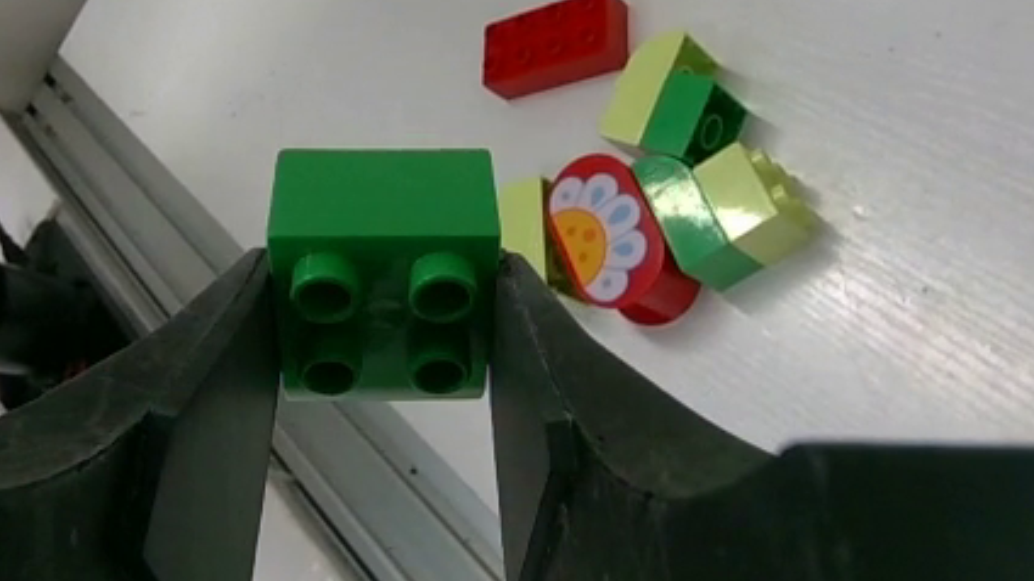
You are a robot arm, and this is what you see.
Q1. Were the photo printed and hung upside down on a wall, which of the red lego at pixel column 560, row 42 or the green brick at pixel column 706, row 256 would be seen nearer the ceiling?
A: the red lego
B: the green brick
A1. B

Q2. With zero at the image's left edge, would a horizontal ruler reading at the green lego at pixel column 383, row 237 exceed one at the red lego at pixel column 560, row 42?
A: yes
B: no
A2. B

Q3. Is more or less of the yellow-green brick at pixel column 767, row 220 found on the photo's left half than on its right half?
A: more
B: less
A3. B

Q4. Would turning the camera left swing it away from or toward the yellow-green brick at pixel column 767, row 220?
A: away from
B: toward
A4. A

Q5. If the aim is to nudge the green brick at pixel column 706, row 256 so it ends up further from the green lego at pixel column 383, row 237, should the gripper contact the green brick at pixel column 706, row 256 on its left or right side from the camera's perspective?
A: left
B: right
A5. A

